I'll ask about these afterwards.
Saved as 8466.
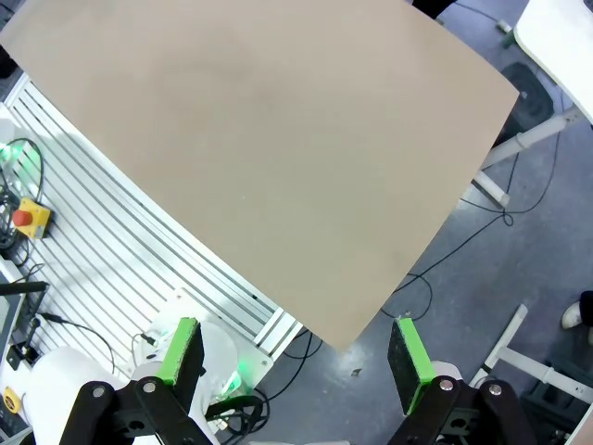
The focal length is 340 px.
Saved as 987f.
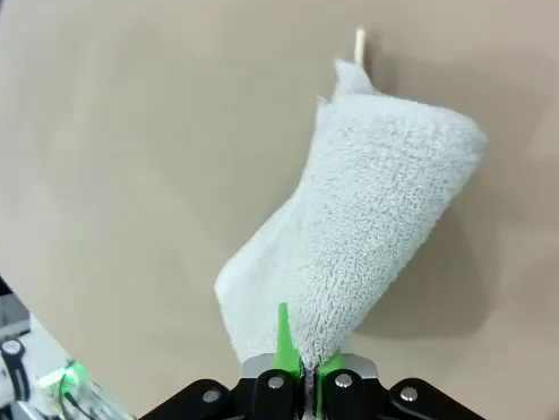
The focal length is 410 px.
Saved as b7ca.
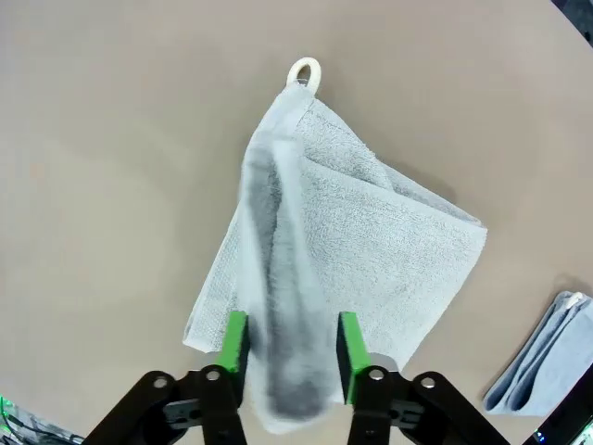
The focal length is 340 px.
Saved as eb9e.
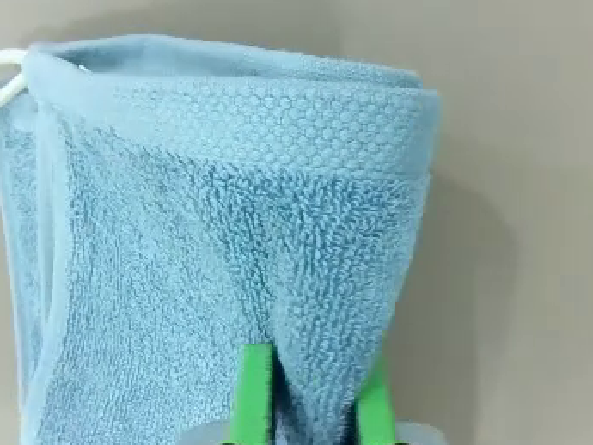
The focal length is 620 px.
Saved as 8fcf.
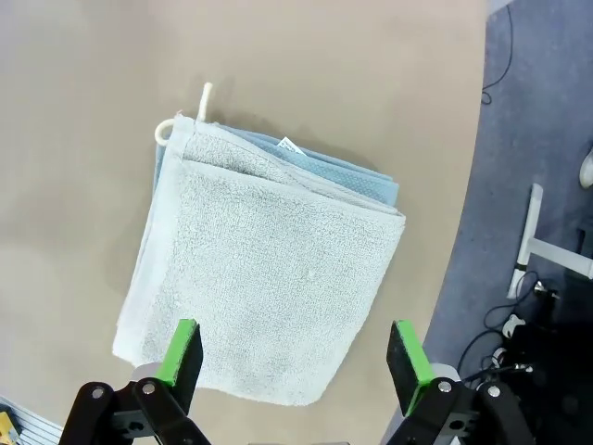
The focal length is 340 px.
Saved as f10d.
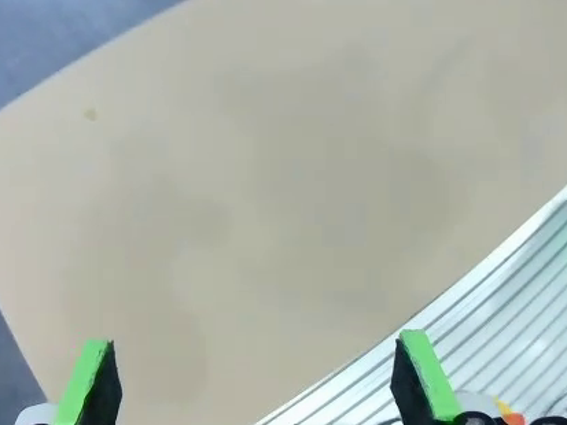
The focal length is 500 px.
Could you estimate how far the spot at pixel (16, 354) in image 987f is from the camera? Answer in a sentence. I'd say 24.6 in.
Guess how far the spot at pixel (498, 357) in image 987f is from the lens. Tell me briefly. Maybe 8.7 in.
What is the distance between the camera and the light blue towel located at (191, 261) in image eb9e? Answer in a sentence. I'd estimate 7.0 in.
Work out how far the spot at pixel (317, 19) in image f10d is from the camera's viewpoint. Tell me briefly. Depth: 30.3 in.
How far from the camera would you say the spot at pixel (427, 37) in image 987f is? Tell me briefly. 9.0 in.
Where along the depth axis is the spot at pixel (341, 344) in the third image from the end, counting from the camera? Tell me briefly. 5.5 in from the camera.
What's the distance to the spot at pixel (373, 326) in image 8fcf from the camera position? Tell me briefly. About 11.2 in.
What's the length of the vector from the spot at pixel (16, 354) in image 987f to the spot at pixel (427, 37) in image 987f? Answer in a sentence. It's about 31.6 in.
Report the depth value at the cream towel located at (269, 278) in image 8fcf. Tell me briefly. Close to 9.3 in.
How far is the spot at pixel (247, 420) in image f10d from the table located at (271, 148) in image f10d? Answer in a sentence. The distance is about 14.7 in.
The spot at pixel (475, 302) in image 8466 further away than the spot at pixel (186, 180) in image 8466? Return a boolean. True
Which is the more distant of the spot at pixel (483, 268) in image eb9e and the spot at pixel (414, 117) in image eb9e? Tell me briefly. The spot at pixel (483, 268) in image eb9e, by depth.
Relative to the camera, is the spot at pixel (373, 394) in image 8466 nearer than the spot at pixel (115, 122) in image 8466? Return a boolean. False
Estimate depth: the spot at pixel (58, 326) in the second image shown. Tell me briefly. About 19.0 in.
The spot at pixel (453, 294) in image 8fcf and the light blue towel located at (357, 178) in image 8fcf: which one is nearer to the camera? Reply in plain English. Going with the light blue towel located at (357, 178) in image 8fcf.
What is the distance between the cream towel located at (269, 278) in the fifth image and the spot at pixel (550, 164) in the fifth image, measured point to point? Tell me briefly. Around 58.6 in.
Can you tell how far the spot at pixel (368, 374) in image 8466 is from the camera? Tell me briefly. About 53.5 in.
